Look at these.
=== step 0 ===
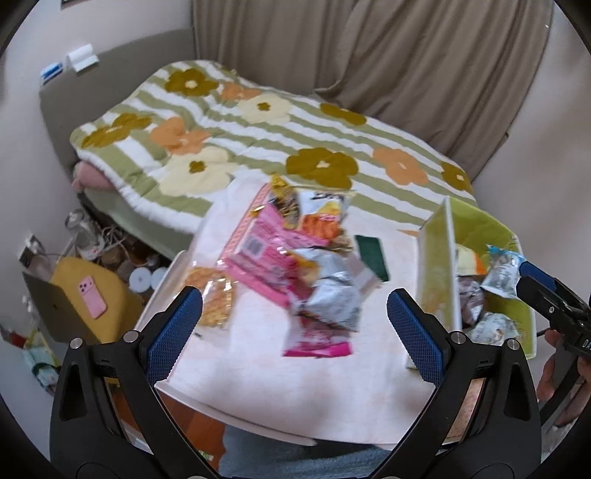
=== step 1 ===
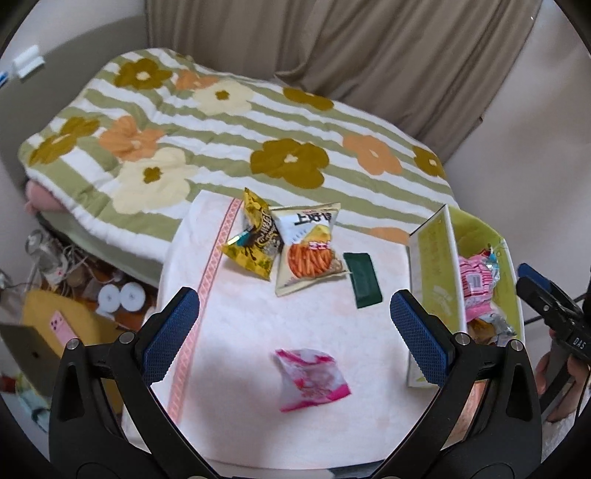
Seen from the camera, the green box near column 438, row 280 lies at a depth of 30.4 centimetres.
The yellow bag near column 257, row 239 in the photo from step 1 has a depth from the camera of 31.2 centimetres.
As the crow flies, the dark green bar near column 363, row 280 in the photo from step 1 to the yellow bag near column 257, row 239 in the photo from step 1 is 18.6 centimetres.
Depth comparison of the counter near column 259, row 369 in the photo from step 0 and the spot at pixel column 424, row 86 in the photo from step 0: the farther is the spot at pixel column 424, row 86 in the photo from step 0.
